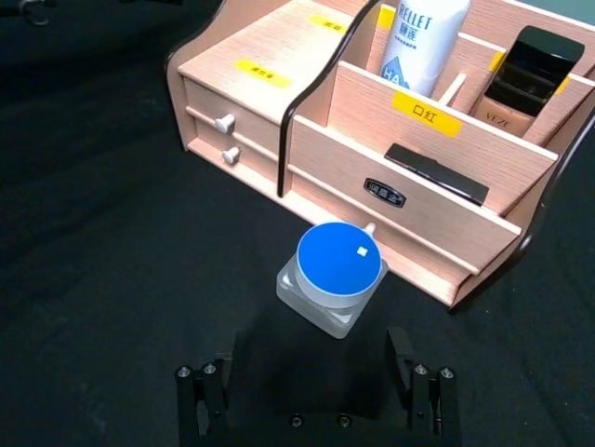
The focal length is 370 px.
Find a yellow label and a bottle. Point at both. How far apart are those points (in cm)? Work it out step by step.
Yellow label: at (441, 121), depth ≈ 24.9 cm
Bottle: at (426, 25), depth ≈ 22.6 cm
Difference in the image plane ≈ 5.6 cm
Depth difference = 24.9 − 22.6 = 2.3 cm
Total distance = √(difference in the image plane² + depth difference²) = √(5.6² + 2.3²) = 6.1 cm
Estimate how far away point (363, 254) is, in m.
0.231
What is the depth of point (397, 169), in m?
0.229
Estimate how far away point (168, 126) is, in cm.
36.6
